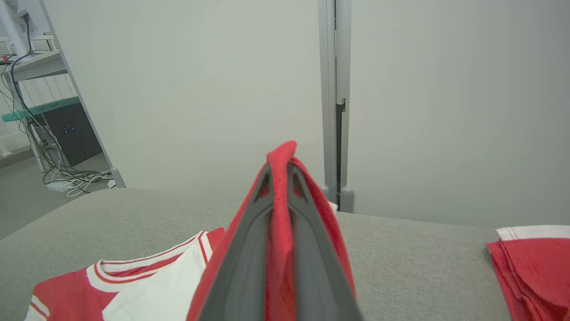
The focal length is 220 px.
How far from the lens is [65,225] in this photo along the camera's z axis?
15.93 inches

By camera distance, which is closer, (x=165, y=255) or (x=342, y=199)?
(x=165, y=255)

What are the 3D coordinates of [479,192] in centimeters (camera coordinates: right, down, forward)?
(47.1, 8.4, 50.6)

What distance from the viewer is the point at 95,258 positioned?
1.020 ft

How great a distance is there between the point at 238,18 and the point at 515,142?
2.222 feet

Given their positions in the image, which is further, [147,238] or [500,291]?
[147,238]

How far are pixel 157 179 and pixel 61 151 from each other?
127.2 cm

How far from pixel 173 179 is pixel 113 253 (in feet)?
1.90

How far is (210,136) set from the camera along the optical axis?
705mm

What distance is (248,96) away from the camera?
1.967ft

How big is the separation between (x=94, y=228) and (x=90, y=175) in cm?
140.8

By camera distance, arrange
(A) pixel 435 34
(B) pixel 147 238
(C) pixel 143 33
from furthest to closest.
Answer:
(C) pixel 143 33
(A) pixel 435 34
(B) pixel 147 238

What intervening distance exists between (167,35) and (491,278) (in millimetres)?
826

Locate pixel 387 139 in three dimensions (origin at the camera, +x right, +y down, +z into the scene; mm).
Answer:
(253, -46, 529)

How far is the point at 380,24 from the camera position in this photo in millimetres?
435

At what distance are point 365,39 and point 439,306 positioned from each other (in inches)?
18.51

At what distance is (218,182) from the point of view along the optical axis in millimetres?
786

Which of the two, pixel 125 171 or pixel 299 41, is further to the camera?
pixel 125 171

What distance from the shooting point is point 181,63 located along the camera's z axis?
625mm

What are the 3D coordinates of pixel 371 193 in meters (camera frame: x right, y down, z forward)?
(0.246, 0.100, 0.607)

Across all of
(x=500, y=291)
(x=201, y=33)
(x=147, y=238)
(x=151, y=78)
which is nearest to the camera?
(x=500, y=291)

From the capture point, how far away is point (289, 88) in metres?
0.55

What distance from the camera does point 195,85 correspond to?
0.64m
